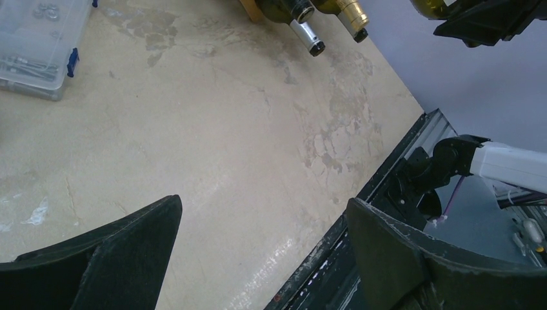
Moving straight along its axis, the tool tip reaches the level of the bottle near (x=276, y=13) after 41 cm.
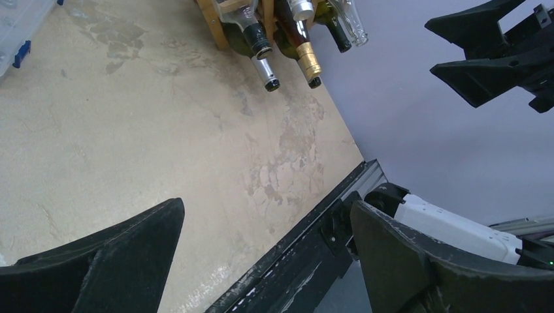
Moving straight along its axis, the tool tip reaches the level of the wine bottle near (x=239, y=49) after 42 cm.
